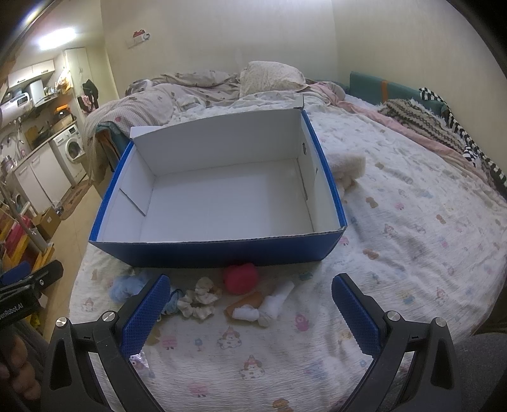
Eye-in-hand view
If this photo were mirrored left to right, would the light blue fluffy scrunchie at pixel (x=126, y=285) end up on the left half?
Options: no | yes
no
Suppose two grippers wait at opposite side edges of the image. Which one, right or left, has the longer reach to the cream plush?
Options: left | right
left
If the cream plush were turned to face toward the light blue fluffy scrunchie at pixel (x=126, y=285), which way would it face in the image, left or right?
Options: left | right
left
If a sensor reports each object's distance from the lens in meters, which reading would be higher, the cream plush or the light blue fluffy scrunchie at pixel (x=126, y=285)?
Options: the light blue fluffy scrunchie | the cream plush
the cream plush
